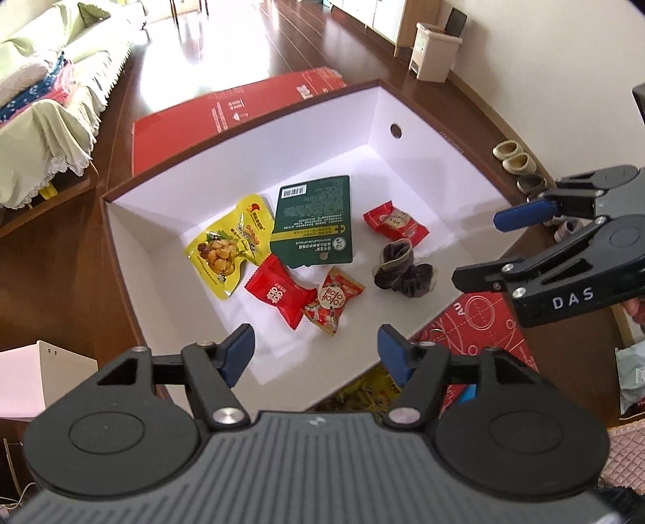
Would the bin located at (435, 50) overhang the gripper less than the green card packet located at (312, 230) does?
no
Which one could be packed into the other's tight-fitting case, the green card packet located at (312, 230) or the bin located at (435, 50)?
the green card packet
